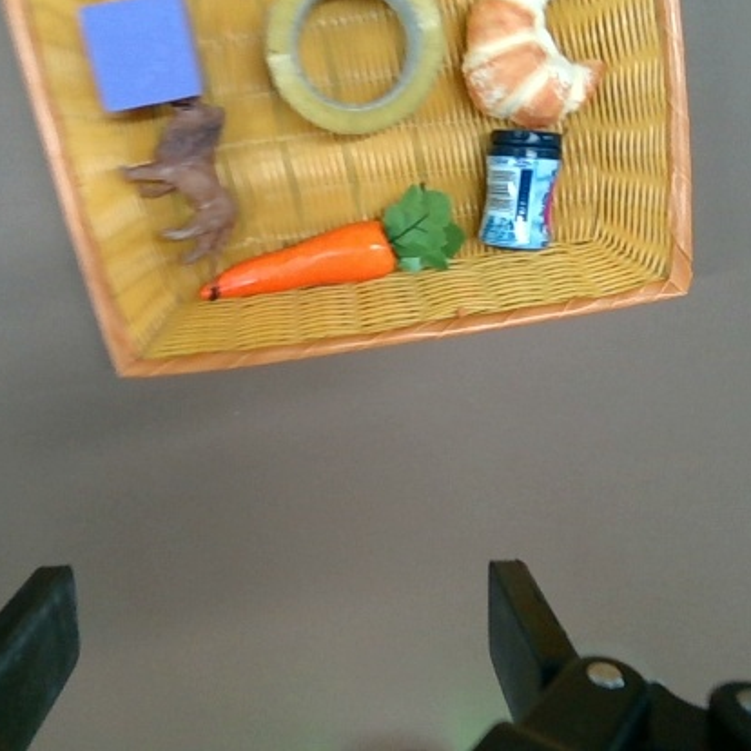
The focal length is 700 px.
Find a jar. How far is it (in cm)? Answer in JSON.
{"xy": [523, 189], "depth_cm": 46.0}
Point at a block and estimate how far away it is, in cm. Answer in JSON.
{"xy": [140, 51], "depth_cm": 41.5}
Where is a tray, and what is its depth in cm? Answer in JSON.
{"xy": [120, 240], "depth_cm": 47.5}
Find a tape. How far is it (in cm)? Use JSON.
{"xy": [356, 40], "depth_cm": 48.0}
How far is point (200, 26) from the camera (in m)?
0.473
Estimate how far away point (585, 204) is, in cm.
50.8
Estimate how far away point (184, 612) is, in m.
0.599
